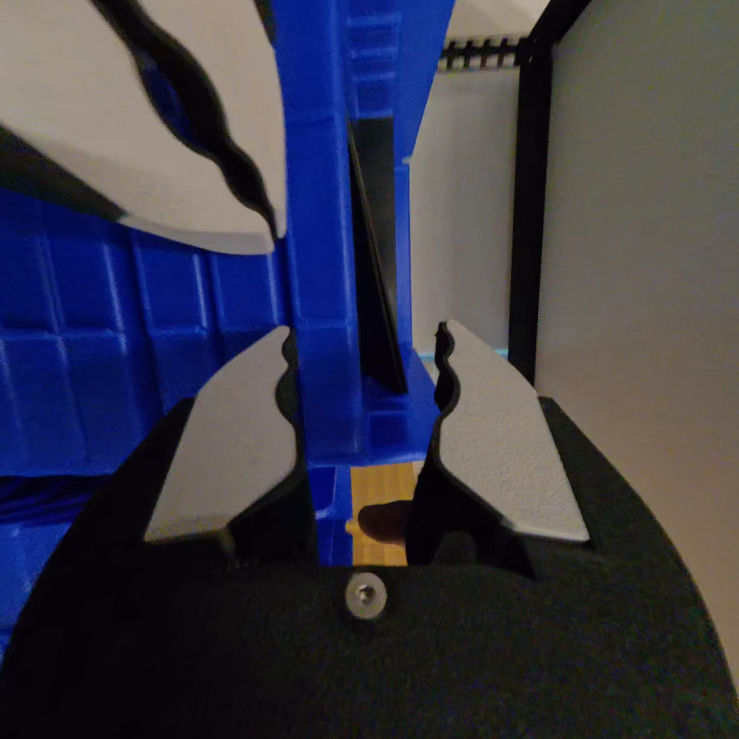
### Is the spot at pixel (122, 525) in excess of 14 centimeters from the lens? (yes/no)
No

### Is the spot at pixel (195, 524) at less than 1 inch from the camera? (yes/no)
No

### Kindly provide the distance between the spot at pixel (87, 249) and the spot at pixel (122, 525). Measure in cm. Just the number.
11.6

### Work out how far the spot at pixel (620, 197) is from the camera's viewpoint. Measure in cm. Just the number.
45.2

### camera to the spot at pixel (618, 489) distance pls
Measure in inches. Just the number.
2.7

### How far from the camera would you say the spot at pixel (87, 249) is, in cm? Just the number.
13.0

